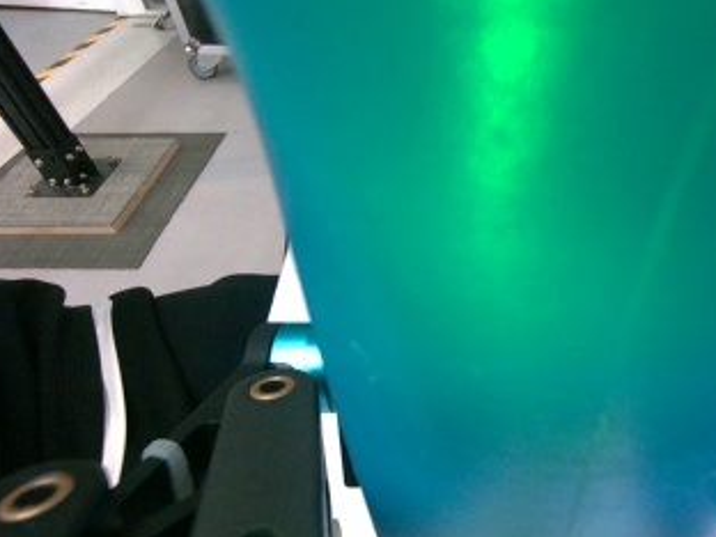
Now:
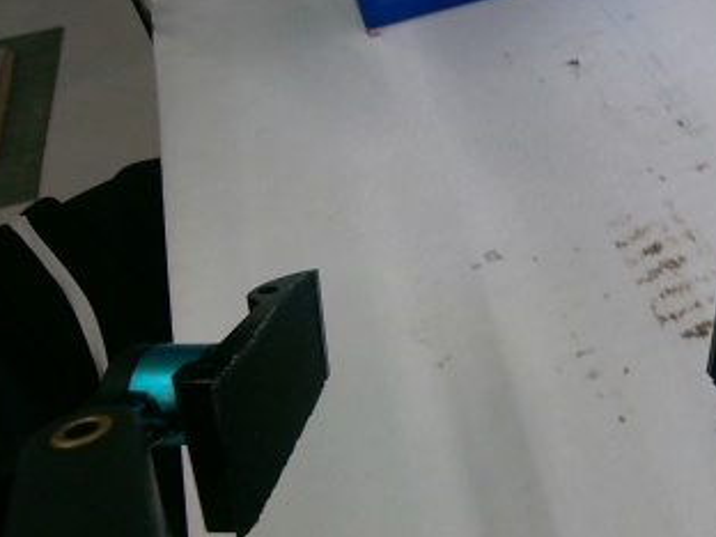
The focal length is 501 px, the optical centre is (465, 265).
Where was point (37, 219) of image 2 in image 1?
[121, 309]
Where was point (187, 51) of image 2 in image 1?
hidden
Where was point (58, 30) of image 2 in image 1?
[221, 135]
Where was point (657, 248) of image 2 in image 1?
out of view
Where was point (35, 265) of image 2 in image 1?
[93, 362]
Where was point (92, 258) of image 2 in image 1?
[155, 371]
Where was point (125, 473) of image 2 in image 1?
on the gripper
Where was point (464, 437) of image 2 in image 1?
out of view
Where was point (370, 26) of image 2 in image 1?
hidden
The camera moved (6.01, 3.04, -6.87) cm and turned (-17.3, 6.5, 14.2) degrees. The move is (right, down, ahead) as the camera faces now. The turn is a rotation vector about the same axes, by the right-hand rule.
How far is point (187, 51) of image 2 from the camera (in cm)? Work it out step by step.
Match in image 1: hidden, so can't triangulate
Depth by eye ≈ 34.3 cm
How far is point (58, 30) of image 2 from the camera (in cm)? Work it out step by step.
Match in image 1: (221, 135)
Lens distortion: small
Corrected for the turn = (221, 135) rotated by (17.3, -6.5, -14.2) degrees = (59, 28)
Disparity in y = 28 - 30 = -2 px, too small to triangulate
Depth by eye ≈ 150.3 cm
